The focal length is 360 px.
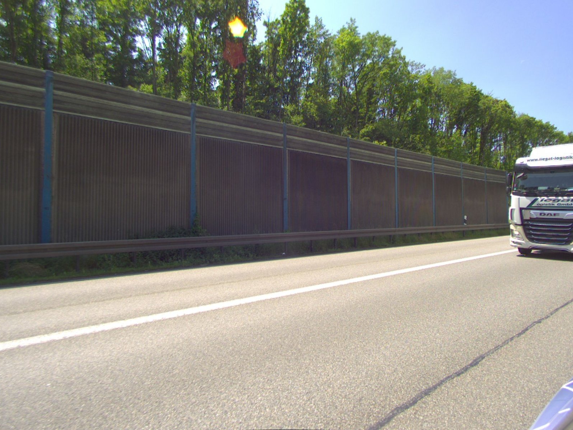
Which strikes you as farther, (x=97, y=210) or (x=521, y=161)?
(x=521, y=161)

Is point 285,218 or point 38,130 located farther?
point 285,218

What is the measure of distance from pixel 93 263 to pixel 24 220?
1858 mm

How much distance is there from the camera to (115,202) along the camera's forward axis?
33.5ft

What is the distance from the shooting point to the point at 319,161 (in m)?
15.6

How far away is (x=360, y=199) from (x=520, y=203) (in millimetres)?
6772

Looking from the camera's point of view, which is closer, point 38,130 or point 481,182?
point 38,130

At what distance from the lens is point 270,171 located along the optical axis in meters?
13.8

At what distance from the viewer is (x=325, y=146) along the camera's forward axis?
16.0 metres

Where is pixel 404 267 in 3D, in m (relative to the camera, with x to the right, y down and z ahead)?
(3.19, 1.35, 9.59)

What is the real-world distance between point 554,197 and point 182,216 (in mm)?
12135

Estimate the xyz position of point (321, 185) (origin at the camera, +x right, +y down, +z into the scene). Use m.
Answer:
(1.56, -1.27, 15.63)

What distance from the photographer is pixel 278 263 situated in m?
10.3

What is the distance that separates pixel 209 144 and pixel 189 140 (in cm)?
69

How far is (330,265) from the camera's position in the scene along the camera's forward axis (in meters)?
9.90

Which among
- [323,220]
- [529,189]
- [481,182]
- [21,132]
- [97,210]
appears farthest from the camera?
[481,182]

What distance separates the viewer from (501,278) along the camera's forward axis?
26.2 feet

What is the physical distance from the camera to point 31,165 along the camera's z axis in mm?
8994

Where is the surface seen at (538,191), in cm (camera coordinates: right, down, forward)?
(849, -75, 1190)

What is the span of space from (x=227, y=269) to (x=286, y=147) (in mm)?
6825

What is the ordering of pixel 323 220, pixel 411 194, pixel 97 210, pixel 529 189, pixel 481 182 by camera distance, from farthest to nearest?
pixel 481 182 → pixel 411 194 → pixel 323 220 → pixel 529 189 → pixel 97 210

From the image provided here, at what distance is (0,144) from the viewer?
859cm

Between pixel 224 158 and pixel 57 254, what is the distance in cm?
599
